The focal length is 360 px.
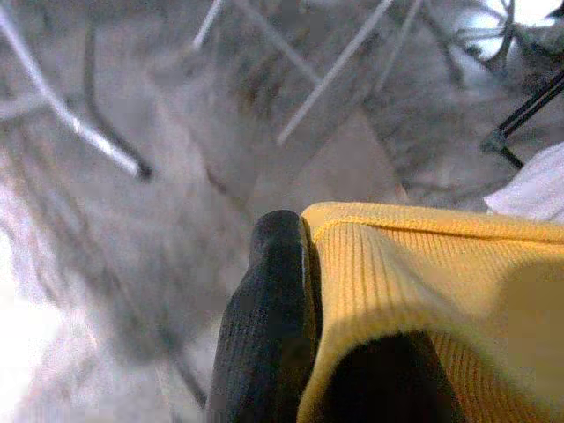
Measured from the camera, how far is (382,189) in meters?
0.95

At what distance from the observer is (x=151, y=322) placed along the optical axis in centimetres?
70.0

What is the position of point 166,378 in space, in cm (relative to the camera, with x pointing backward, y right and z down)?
(-66.3, -22.4, 30.8)

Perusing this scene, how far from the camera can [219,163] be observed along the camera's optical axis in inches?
34.81

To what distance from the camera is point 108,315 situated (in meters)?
0.69

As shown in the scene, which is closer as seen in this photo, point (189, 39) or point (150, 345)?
point (150, 345)

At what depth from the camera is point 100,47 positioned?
37.50 inches

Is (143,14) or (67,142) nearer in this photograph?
(67,142)

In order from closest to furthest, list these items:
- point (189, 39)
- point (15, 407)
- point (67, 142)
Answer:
point (15, 407) < point (67, 142) < point (189, 39)

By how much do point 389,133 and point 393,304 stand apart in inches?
41.54

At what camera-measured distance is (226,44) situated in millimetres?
1065

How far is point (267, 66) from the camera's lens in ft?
3.49

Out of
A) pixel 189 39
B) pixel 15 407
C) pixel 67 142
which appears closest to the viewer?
pixel 15 407

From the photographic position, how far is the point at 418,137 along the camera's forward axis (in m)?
1.07

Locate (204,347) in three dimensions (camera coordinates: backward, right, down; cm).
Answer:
(-70.1, -16.0, 26.5)

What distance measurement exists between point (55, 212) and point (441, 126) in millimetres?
1072

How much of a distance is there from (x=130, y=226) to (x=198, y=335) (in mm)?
274

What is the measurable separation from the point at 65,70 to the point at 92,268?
52.8 centimetres

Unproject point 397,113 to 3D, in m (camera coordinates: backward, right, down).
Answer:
(-1.102, 0.339, -0.304)

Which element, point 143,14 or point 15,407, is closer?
point 15,407

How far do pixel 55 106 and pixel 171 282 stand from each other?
422mm

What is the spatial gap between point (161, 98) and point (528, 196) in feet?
2.76

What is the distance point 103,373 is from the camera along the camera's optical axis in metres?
0.65
